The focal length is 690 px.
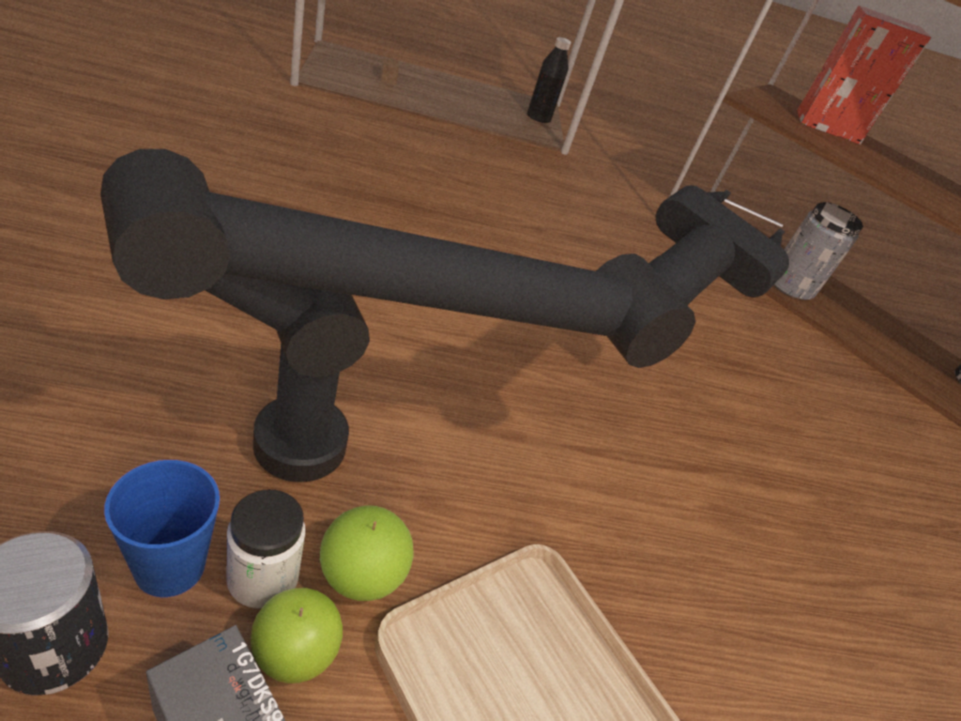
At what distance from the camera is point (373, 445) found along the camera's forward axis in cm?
75.0

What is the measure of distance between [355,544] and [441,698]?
0.147 metres

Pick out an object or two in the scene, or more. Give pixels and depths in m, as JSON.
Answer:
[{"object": "jar", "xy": [264, 546], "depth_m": 0.528}, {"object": "cup", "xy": [162, 518], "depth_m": 0.594}]

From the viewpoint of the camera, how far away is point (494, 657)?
61.0 cm

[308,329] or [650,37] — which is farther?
[650,37]

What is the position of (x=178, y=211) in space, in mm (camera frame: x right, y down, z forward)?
(-192, -94, 436)

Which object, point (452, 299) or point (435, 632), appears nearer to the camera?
point (452, 299)

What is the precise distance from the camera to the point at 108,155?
3.320 ft

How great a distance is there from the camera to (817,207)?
1.131 m

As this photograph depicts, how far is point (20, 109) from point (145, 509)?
2.633 ft

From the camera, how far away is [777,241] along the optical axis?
2.414 ft

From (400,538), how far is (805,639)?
0.443 metres

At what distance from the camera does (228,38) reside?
55.42 inches

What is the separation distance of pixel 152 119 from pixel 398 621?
92.1cm

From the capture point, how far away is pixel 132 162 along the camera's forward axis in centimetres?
46.7

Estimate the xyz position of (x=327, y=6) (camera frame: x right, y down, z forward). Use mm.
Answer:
(-376, -873, 1690)

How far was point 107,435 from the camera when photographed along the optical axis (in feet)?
2.218

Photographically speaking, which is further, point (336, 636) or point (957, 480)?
point (957, 480)
